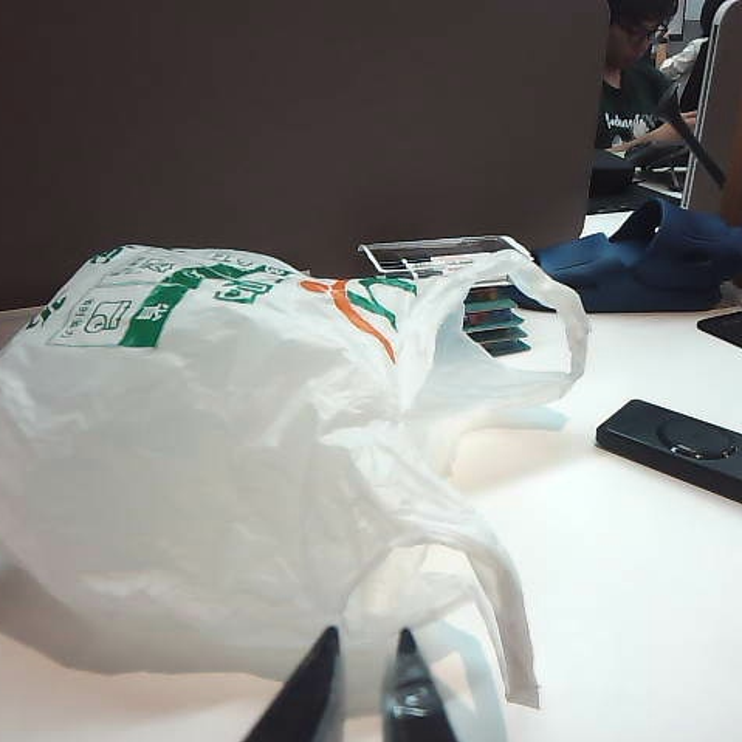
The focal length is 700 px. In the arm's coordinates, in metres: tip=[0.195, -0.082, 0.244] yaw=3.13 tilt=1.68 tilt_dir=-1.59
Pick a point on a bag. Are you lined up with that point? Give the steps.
Bag: pixel (208, 436)
Where the gripper would land if lowered vertically: below the image
Gap right in the image ≈ -0.109 m
Gap up in the image ≈ 0.239 m
Image right, in the arm's axes = (cos(yaw), sin(yaw)) = (cos(3.13), sin(3.13)) = (-1.000, 0.012)
Image up, in the arm's axes = (-sin(yaw), cos(yaw)) = (-0.012, -1.000)
Move = gap right · image right + gap up · image up = -0.109 · (-1.000, 0.012) + 0.239 · (-0.012, -1.000) = (0.106, -0.240) m
New position = tip + move = (0.195, -0.082) + (0.106, -0.240) = (0.301, -0.322) m
Distance to move = √(0.106² + (-0.240)²) = 0.262 m
Lined up (within 0.02 m)? 0.262 ≥ 0.02, so no
